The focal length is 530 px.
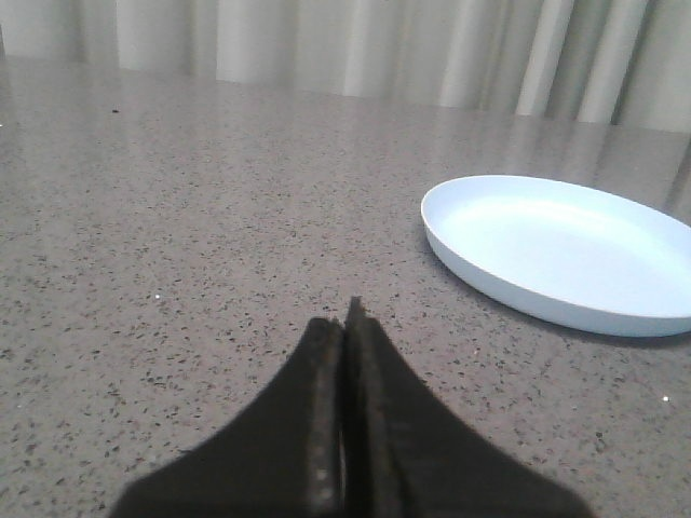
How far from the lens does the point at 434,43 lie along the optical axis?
70.9 cm

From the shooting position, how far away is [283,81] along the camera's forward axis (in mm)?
730

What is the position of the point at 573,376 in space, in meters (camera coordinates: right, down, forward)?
(0.101, 0.063, 0.237)

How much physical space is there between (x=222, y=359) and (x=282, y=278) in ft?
0.231

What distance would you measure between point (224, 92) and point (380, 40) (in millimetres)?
216

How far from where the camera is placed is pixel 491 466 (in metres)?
0.066

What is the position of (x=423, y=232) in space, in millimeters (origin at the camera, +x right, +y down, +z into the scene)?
(52, -2, 358)

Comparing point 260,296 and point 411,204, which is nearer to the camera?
point 260,296

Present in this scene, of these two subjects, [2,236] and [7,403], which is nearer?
[7,403]

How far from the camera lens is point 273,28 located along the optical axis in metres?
0.698

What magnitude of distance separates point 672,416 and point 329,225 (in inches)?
8.34

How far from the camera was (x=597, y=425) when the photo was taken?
21.1 cm

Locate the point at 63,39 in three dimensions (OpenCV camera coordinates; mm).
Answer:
(-382, -264, 720)

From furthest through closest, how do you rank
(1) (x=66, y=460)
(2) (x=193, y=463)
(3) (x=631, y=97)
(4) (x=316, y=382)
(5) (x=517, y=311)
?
(3) (x=631, y=97) > (5) (x=517, y=311) > (1) (x=66, y=460) > (4) (x=316, y=382) > (2) (x=193, y=463)

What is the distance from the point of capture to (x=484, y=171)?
49.5 cm

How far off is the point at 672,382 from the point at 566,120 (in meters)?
0.559

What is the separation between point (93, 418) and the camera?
0.188 meters

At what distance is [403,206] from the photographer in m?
0.394

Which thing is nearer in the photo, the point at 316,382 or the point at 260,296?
the point at 316,382

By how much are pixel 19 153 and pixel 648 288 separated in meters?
0.445

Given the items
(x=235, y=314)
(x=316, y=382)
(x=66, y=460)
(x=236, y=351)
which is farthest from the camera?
(x=235, y=314)

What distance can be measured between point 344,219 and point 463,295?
0.106 m

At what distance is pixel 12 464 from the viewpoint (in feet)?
0.553
